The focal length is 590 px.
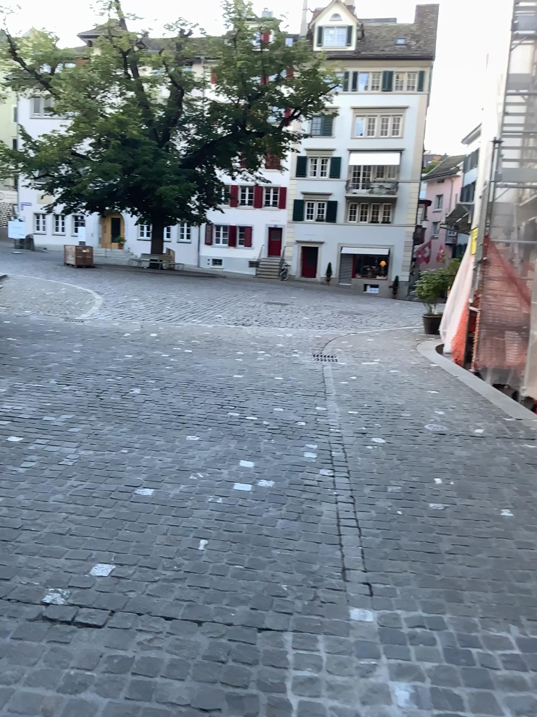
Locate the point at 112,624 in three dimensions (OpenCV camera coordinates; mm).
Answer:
(-554, 974, 2113)

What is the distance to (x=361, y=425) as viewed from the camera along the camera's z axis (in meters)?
4.95

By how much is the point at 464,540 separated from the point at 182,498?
149cm

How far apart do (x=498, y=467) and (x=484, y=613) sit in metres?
1.87

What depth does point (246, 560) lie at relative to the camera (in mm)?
2658

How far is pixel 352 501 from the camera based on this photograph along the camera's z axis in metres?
3.42

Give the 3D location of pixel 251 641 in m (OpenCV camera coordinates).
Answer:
(-0.06, 1.03, 2.10)

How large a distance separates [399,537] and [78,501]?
5.48 ft

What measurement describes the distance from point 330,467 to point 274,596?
5.33 ft

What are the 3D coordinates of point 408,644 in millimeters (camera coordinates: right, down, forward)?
(510, 1060, 2146)

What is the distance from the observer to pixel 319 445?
439cm

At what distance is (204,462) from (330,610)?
1699 millimetres

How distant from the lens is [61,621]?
2115 mm

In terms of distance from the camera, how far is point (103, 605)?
2225 mm

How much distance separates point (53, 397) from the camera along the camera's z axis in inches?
196

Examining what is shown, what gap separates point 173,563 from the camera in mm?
2572

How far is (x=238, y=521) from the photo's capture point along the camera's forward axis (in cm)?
306
